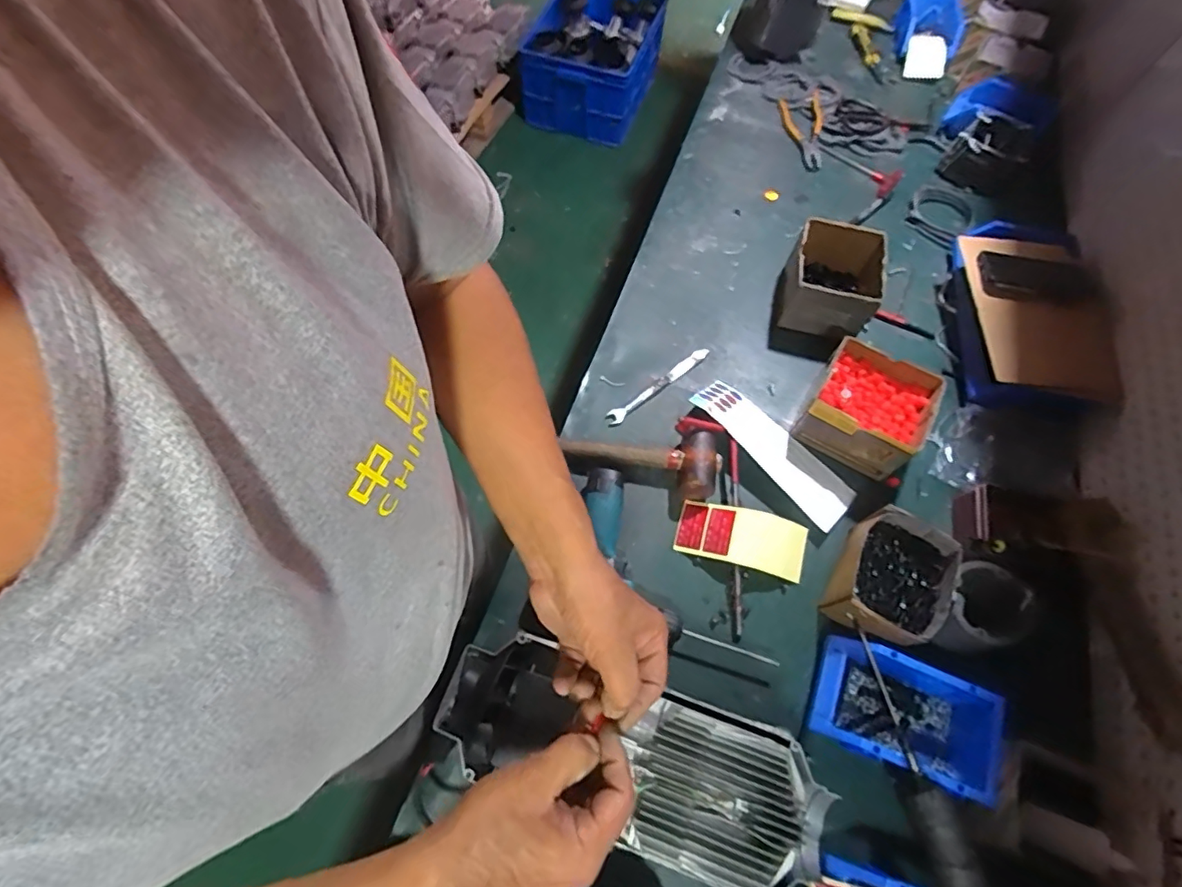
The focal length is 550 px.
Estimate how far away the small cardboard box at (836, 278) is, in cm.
89.0
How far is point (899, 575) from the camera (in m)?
0.650
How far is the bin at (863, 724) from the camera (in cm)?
63.2
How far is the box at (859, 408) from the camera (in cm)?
79.1
